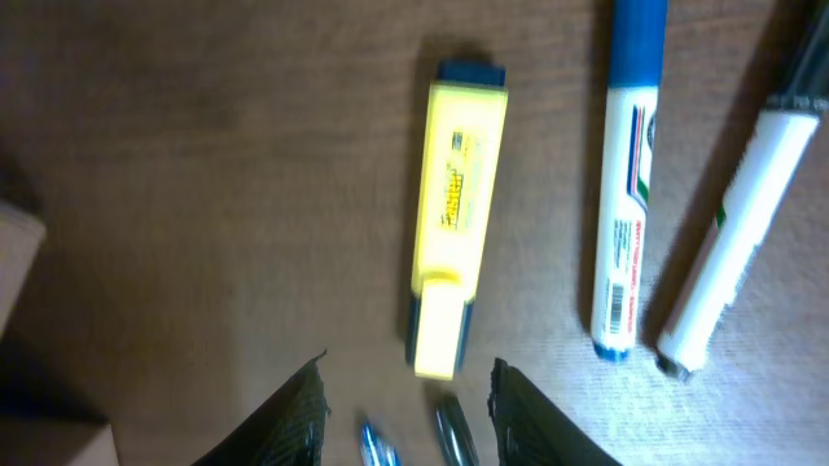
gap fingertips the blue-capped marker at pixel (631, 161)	0.102 metres
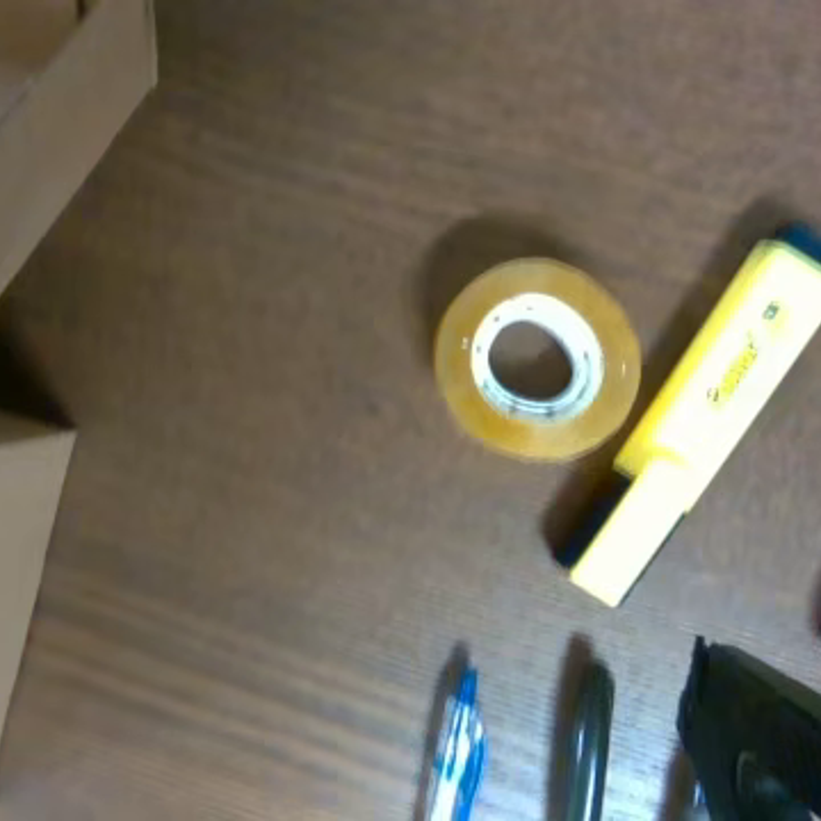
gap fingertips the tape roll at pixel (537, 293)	0.141 metres
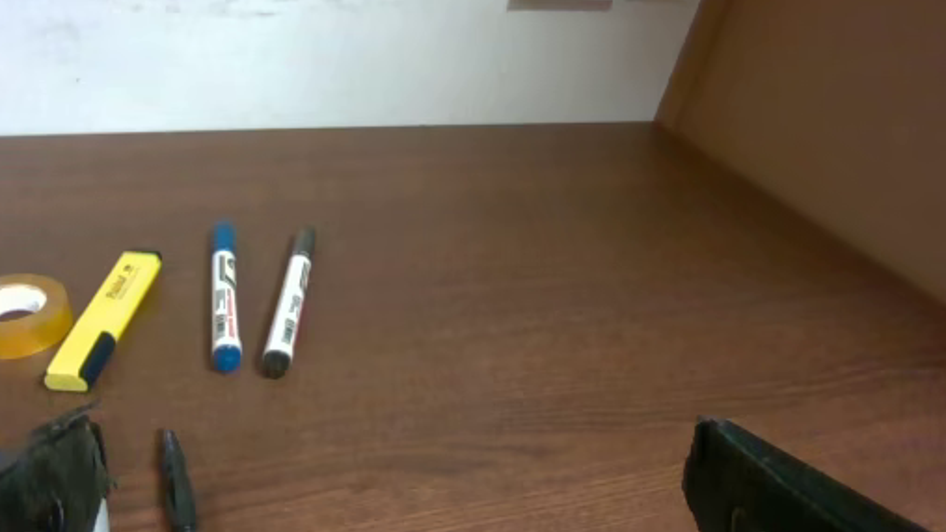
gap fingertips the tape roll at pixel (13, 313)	0.339 metres
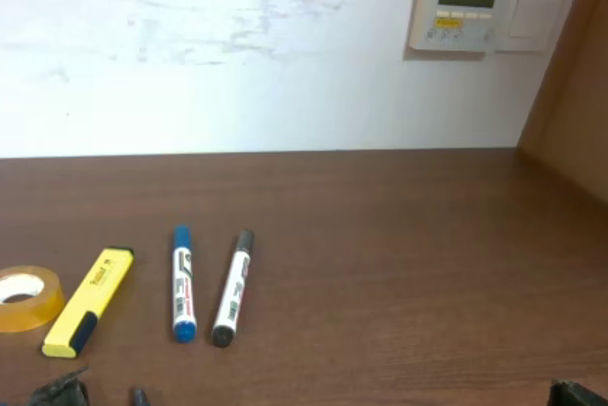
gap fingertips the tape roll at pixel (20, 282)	0.338 metres
